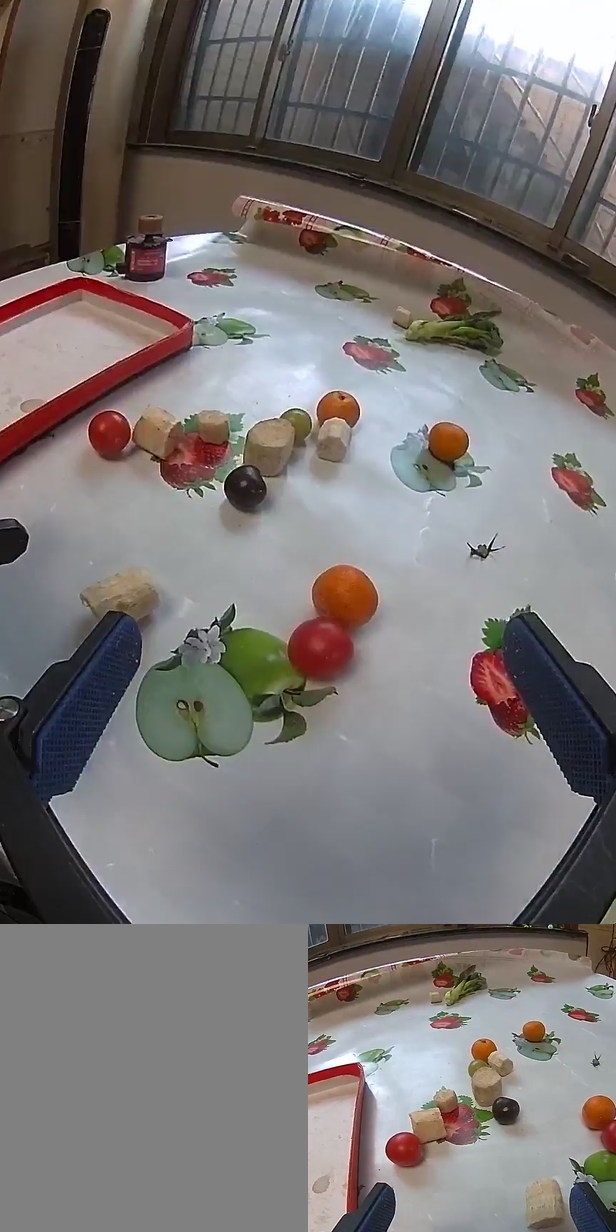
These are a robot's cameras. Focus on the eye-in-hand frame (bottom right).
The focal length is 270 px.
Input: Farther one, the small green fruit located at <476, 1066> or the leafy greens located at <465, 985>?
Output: The leafy greens.
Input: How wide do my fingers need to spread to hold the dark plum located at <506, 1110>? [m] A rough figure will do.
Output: 0.03 m.
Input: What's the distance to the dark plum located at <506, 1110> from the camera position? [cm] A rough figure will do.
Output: 27 cm.
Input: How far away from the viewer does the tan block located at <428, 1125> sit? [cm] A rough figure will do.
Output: 25 cm.
